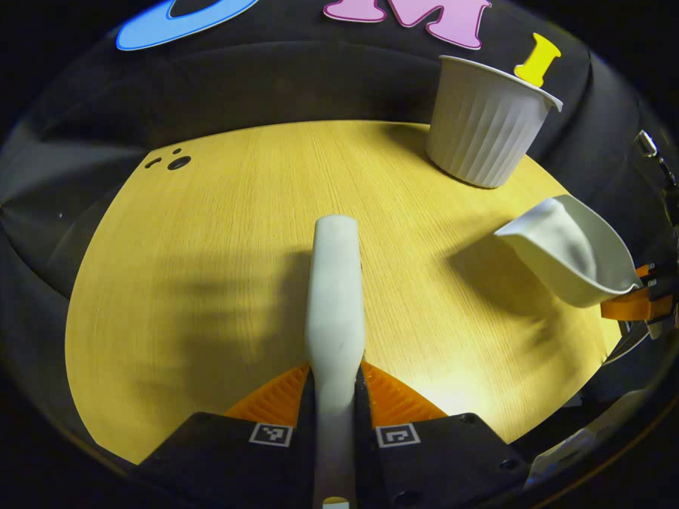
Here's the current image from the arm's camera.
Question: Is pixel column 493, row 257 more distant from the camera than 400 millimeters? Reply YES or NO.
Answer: NO

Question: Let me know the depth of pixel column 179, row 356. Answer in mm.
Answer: 167 millimeters

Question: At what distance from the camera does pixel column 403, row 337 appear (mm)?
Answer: 194 millimeters

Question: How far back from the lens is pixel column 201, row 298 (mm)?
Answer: 204 millimeters

